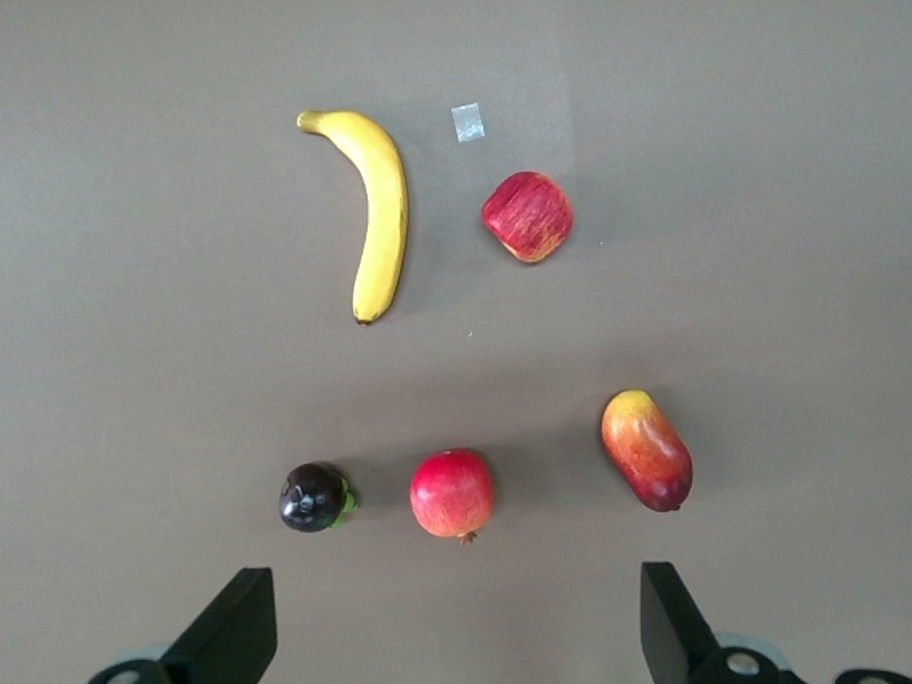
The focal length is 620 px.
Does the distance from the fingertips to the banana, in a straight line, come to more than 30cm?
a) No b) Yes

b

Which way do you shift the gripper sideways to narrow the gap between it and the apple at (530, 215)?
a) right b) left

a

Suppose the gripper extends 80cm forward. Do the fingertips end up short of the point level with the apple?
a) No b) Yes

a

